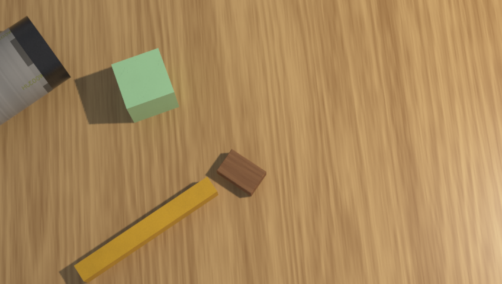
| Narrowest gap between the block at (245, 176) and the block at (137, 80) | 51 millimeters |
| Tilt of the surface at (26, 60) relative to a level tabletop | 24 degrees |
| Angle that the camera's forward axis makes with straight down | 15 degrees |
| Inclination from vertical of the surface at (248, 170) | 90 degrees |
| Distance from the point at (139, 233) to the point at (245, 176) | 81 millimeters |
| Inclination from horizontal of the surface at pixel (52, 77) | 72 degrees |
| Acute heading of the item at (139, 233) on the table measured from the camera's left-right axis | 35 degrees |
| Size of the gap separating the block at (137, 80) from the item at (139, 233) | 58 millimeters |
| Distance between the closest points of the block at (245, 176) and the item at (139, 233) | 8 millimeters |
